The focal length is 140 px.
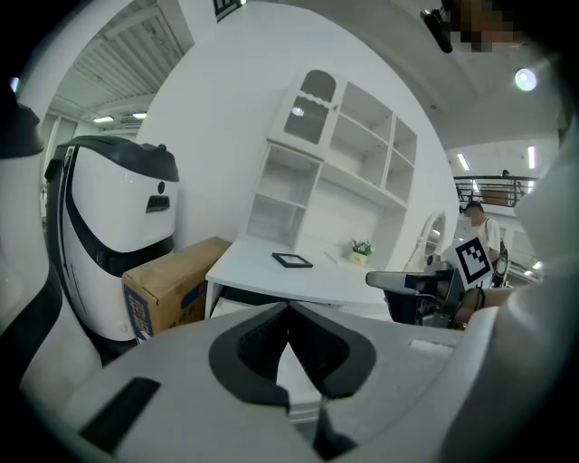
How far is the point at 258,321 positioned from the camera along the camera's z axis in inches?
2.85

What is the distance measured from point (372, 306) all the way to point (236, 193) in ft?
3.008

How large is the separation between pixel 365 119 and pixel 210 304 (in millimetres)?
1491

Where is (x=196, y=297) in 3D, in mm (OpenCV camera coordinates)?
(-353, 250, 437)

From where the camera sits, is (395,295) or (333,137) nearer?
(395,295)

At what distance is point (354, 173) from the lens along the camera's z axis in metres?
0.930

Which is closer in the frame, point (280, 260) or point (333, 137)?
point (280, 260)

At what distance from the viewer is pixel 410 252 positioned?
120.8 cm

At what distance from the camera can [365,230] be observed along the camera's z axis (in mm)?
1028

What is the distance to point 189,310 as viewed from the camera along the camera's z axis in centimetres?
39.8

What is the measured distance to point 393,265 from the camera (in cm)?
118.4

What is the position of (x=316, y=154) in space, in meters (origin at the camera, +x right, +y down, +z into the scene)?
(0.134, -0.384, 0.613)

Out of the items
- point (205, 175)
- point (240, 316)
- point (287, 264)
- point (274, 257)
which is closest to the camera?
point (240, 316)

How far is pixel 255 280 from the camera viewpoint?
1.146ft

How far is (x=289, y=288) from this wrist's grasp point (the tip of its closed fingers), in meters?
0.274

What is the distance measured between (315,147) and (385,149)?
52.9cm

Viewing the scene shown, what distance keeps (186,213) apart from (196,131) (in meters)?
0.581

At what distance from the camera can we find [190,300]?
39.6 cm

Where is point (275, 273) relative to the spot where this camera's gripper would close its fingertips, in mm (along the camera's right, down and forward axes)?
(-52, 82, 323)

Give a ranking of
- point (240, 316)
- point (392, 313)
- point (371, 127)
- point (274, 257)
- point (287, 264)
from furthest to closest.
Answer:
point (371, 127), point (274, 257), point (287, 264), point (392, 313), point (240, 316)

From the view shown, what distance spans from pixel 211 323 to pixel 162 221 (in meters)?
0.731

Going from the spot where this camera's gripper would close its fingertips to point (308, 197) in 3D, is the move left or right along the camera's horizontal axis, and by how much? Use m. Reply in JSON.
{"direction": "right", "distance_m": 0.092}

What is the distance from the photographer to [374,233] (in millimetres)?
1036

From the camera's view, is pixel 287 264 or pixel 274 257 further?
pixel 274 257

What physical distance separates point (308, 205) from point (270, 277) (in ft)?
1.364

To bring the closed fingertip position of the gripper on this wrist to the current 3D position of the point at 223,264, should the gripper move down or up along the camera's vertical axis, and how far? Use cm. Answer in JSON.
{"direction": "down", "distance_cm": 4.3}

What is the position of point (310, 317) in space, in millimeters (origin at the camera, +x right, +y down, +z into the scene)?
(14, 55, 78)
